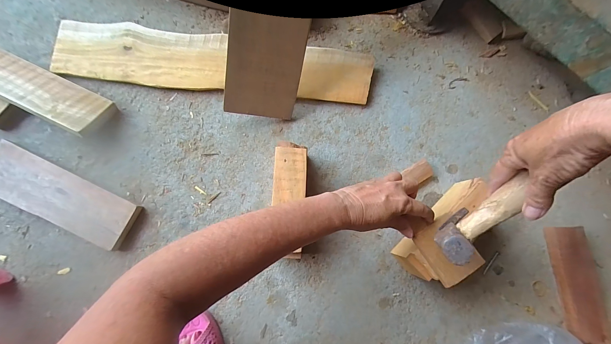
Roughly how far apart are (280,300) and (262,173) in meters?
0.219

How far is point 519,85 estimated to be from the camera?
53.5cm

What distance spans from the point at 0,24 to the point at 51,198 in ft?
1.350

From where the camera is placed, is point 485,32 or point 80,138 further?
point 485,32

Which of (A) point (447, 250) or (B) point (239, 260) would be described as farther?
(A) point (447, 250)

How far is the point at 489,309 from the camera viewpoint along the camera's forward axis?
440 millimetres

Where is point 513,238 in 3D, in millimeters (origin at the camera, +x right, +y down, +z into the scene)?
(372, 119, 465)

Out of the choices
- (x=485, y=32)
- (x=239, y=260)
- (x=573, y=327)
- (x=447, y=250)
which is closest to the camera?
(x=239, y=260)

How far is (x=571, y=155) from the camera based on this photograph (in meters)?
0.210

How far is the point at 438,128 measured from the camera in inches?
20.04

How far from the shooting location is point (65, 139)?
48.9 cm

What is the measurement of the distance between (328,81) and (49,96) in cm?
50.4

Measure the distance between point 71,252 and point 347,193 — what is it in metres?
0.483

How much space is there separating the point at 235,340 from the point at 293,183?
27.3 cm

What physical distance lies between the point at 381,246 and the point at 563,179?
0.277 m

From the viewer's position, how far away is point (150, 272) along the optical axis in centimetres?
19.3

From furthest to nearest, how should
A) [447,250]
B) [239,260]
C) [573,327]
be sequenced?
1. [573,327]
2. [447,250]
3. [239,260]

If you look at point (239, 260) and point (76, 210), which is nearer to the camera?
point (239, 260)

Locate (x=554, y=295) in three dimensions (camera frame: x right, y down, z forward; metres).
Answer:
(0.428, 0.212, 0.447)

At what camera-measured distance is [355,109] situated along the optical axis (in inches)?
20.11

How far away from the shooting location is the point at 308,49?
0.508 metres

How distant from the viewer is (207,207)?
46.4 centimetres

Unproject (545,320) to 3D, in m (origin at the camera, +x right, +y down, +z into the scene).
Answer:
(0.405, 0.251, 0.439)
